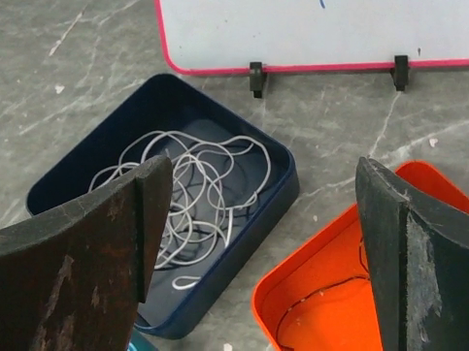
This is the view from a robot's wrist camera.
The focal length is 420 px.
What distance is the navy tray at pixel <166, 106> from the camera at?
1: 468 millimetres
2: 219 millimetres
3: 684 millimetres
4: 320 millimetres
1
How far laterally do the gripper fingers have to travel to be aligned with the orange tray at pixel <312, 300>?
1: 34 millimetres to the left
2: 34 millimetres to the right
2
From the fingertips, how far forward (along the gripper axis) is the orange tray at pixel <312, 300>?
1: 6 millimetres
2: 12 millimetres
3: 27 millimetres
3
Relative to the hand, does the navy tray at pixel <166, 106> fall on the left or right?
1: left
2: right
1
